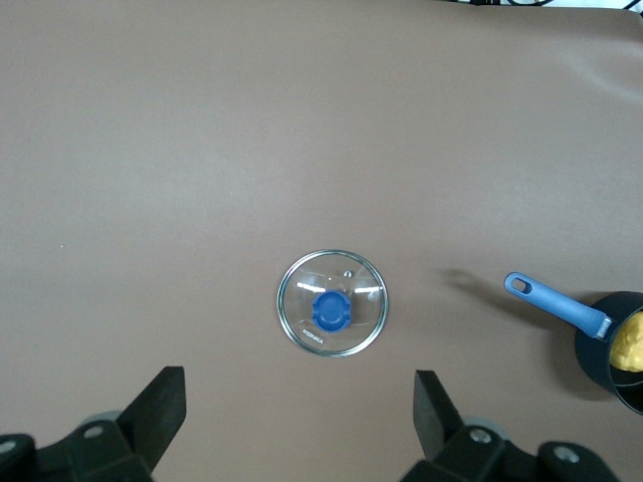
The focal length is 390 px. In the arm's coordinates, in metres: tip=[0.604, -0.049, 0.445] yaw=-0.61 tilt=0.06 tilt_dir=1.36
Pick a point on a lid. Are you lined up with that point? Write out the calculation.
Lid: pixel (332, 298)
Going straight down, the gripper lands at: (326, 276)
Offset right in the picture ≈ 0.009 m
Offset up in the picture ≈ -0.028 m
Picture right, in the arm's axes = (cos(yaw), sin(yaw)) = (cos(-0.61), sin(-0.61)) = (0.820, -0.573)
Picture up, in the arm's axes = (-sin(yaw), cos(yaw)) = (0.573, 0.820)
Move = offset right · picture right + offset up · picture up = 0.009 · (0.820, -0.573) + (-0.028) · (0.573, 0.820) = (-0.009, -0.028) m
New position = tip + move = (0.604, -0.049) + (-0.009, -0.028) = (0.595, -0.077) m
Length of the move = √((-0.009)² + (-0.028)²) = 0.029 m
Lined up (within 0.02 m)? 0.029 ≥ 0.02, so no
